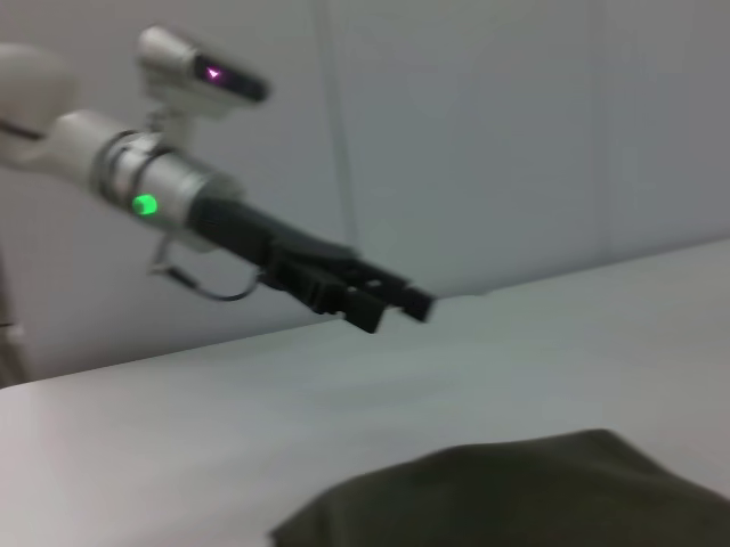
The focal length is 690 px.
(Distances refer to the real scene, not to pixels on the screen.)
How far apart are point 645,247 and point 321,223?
0.486 m

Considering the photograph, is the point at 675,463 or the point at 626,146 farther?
the point at 626,146

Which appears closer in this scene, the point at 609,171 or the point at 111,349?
the point at 111,349

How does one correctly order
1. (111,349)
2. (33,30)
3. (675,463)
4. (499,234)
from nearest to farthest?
(675,463) < (33,30) < (111,349) < (499,234)

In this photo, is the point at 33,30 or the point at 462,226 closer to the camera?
the point at 33,30

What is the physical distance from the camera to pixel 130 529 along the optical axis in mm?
465

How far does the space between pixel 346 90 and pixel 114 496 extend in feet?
1.716

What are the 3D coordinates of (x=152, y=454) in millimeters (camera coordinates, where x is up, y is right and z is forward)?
(-144, -177, 564)

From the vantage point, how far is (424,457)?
1.629ft

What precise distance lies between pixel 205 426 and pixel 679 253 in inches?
29.76

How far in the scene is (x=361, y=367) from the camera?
2.303ft

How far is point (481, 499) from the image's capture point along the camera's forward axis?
0.439m

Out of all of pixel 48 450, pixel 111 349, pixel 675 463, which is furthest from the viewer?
pixel 111 349

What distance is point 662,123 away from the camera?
976 millimetres

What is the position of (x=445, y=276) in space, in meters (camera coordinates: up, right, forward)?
(0.000, 0.099, 0.921)

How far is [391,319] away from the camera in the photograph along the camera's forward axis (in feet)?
2.776

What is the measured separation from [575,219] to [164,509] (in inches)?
27.05

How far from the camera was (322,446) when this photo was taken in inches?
21.51

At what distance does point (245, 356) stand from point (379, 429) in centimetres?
25.6

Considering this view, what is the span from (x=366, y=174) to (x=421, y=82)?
0.132 metres

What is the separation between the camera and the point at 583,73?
3.028 feet

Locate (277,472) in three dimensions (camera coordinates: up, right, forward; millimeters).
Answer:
(-146, -69, 514)

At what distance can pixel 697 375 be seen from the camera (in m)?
0.608
